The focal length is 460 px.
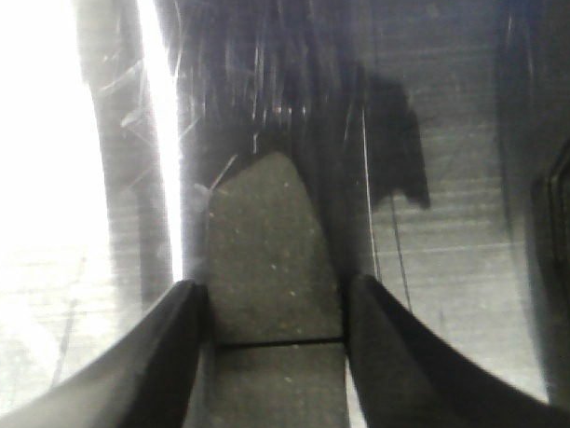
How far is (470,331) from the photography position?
0.126 meters

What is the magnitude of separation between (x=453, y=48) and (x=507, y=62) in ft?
0.050

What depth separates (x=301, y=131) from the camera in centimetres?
12.6

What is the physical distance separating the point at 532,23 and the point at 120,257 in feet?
0.431

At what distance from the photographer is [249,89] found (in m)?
0.126

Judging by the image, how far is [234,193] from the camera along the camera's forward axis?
122 millimetres

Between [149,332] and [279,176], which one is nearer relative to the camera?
[149,332]

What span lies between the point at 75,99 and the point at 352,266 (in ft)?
0.290

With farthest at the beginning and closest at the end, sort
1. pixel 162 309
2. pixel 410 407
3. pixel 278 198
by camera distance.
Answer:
pixel 278 198 → pixel 162 309 → pixel 410 407

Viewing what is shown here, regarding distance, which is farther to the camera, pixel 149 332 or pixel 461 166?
pixel 461 166

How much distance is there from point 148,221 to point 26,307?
0.039m

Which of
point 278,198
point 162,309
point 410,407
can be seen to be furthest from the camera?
point 278,198

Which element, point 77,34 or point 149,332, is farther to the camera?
point 77,34

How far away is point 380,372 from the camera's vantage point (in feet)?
0.304

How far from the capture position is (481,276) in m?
0.127

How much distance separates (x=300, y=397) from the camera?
113 mm

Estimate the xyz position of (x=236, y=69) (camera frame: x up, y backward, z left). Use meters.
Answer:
(0.040, -0.126, 0.014)

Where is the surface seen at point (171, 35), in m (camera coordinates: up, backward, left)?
(0.050, -0.125, 0.031)

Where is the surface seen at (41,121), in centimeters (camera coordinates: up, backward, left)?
(2.5, -12.4, 6.7)

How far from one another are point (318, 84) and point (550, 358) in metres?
0.097

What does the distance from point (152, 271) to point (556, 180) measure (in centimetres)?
11.2

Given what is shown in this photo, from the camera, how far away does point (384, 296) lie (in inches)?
4.17

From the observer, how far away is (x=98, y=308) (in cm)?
12.3
